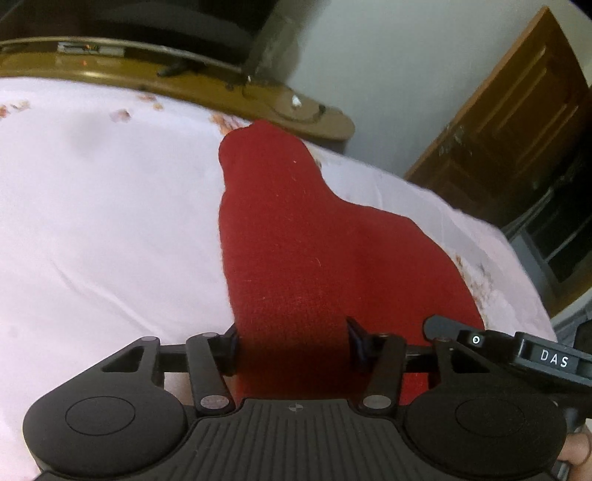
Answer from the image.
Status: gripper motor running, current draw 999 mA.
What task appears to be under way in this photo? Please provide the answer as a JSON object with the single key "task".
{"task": "handling a red piece of fabric with a gripper"}
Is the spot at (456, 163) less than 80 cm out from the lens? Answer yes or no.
No
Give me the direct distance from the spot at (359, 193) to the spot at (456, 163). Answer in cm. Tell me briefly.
My estimate is 104.2 cm.
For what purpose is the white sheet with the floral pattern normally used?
Covering a bed
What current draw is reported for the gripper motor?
999 mA
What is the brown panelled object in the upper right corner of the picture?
It is a wooden door.
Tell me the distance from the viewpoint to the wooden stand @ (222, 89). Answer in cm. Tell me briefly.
Close to 67.3 cm.
